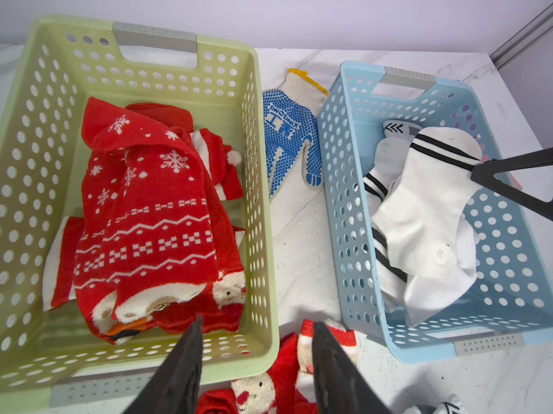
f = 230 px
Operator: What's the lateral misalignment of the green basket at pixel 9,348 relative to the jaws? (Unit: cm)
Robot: Relative to the jaws, the side-to-side position of the green basket at pixel 9,348 is 19.2 centimeters left.
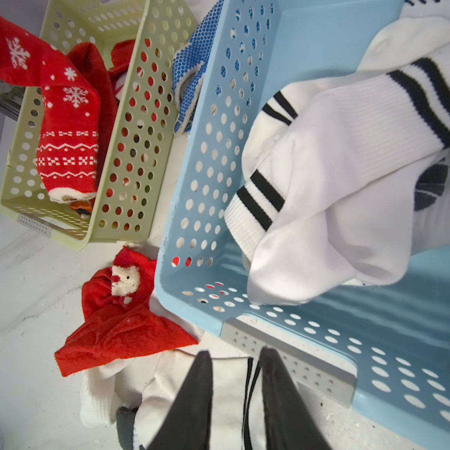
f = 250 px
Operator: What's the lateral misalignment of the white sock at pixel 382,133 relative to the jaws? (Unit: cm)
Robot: Relative to the jaws, the side-to-side position of the white sock at pixel 382,133 is 9.6 centimeters right.
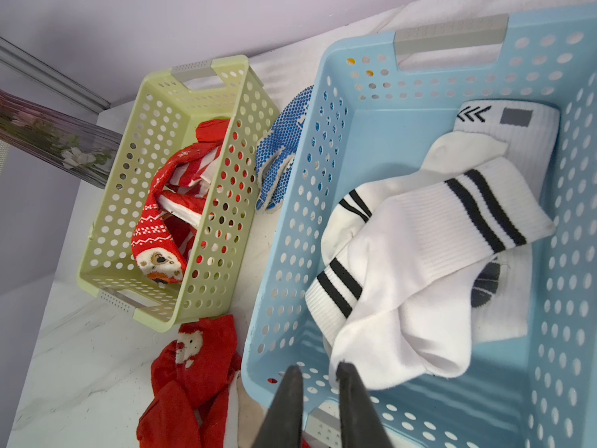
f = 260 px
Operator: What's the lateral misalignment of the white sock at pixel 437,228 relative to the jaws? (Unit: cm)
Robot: Relative to the jaws, the side-to-side position of the white sock at pixel 437,228 is 9.2 centimeters right.
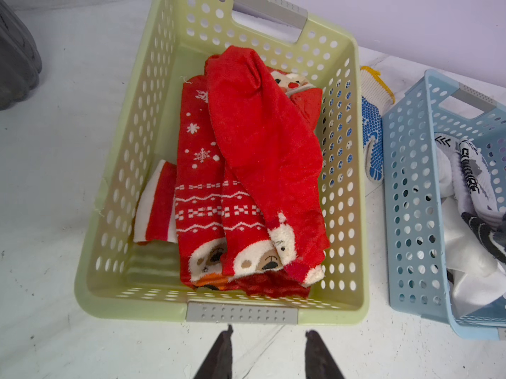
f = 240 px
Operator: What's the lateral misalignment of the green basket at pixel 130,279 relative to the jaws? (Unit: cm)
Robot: Relative to the jaws, the side-to-side position of the green basket at pixel 130,279 is 12.8 centimeters left.
